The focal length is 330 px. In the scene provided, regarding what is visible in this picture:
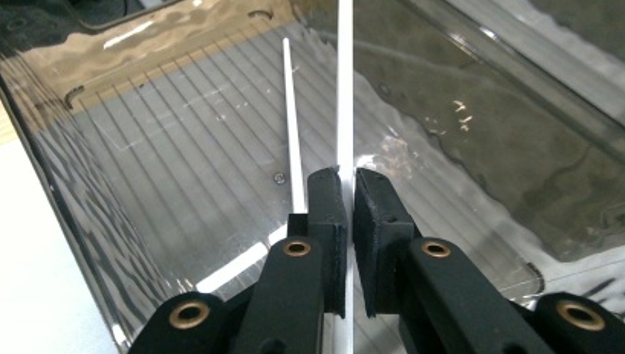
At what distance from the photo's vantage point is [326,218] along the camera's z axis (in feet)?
0.260

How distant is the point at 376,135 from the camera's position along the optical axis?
0.658 ft

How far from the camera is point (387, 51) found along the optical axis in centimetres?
17.9

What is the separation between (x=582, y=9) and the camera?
0.237 meters

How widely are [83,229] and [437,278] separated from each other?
0.092 m

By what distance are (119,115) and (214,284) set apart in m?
0.119

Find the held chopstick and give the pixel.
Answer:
(344, 84)

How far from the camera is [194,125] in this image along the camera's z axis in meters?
0.198

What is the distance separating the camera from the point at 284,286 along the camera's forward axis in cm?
5.9

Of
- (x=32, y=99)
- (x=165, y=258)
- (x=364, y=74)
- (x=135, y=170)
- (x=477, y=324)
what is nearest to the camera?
(x=477, y=324)

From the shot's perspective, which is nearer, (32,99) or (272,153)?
(32,99)

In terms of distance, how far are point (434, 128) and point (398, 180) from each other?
0.035m

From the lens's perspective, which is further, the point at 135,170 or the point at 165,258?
the point at 135,170

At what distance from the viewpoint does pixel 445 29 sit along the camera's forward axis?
0.148 metres

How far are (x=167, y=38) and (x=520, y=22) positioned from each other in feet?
0.881

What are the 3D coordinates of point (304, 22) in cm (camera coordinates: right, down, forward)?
(-0.5, -10.9, 23.2)

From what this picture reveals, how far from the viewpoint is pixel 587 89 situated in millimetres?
231

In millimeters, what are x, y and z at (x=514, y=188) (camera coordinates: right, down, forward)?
(101, 6, 163)
